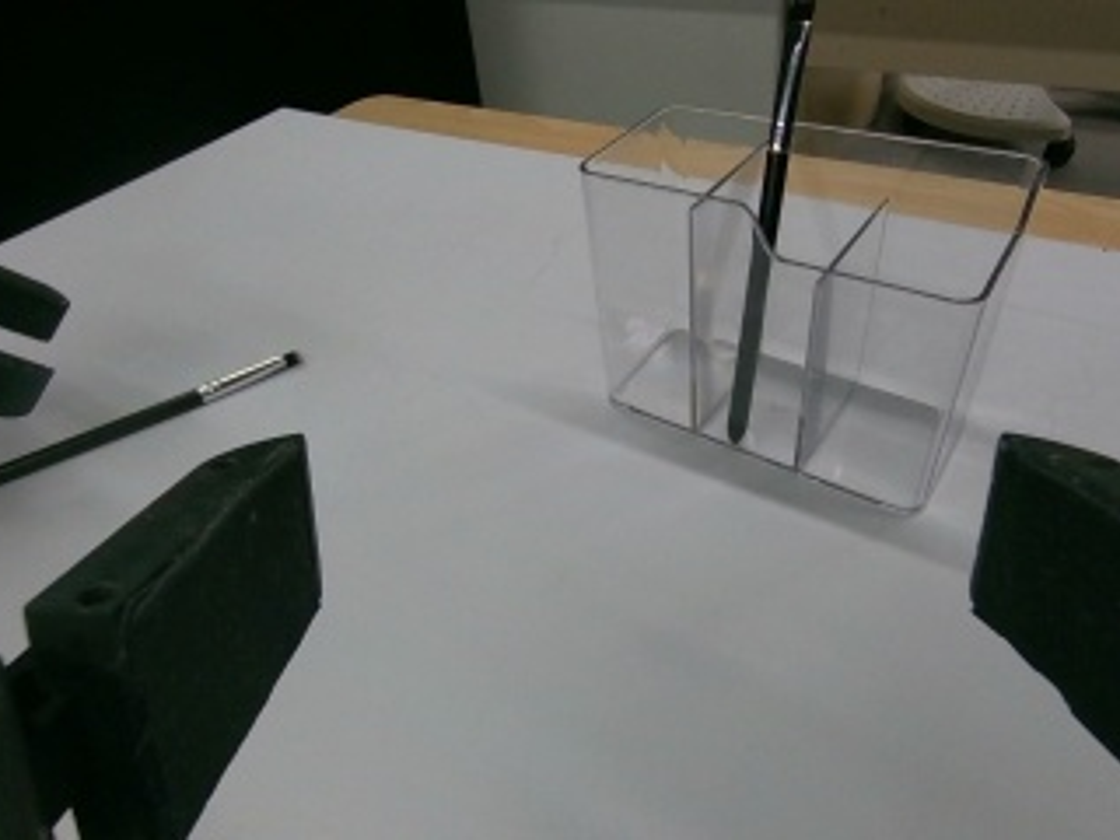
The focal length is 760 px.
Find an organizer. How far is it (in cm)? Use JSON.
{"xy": [890, 253], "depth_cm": 26.0}
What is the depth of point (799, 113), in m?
1.474
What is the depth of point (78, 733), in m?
0.060
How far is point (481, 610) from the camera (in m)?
0.245
